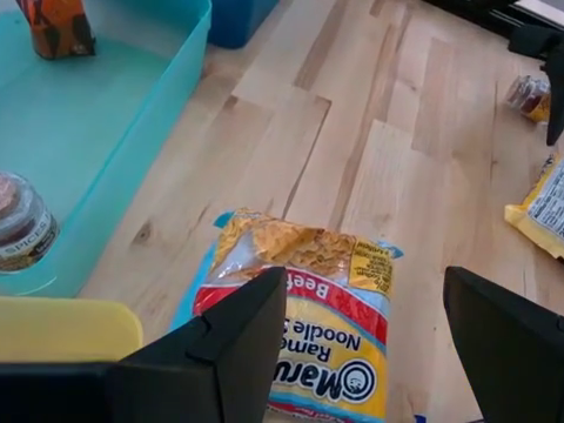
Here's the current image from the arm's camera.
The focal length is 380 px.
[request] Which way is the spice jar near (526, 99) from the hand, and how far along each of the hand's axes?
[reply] 0.207 m to the right, 0.033 m up, 0.351 m forward
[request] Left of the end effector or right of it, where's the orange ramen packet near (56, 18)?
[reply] left
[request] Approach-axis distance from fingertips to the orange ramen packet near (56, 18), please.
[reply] about 0.213 m
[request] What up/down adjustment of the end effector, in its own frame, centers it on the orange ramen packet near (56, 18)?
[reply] 0.097 m up
